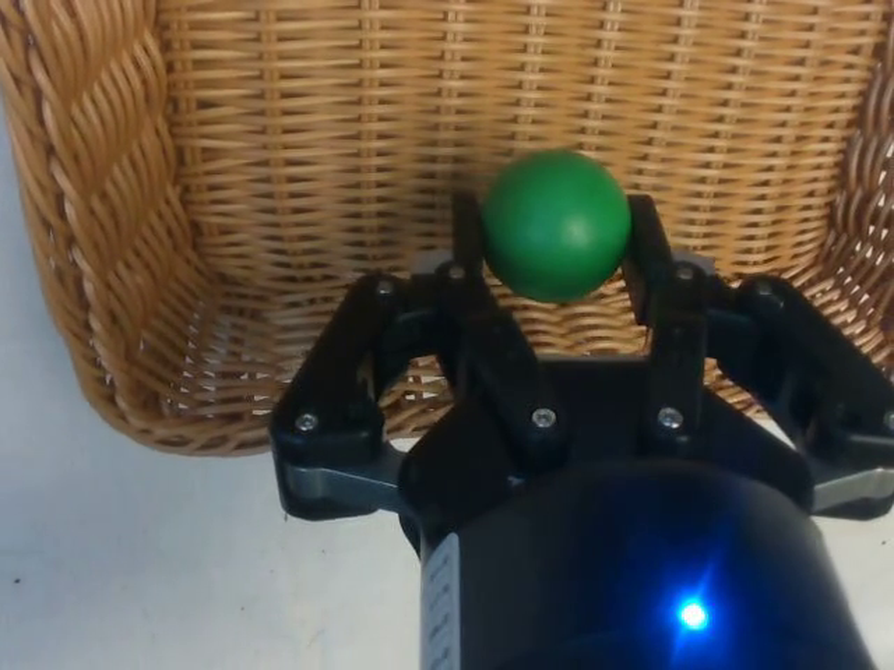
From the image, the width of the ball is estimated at 1.4 inches.
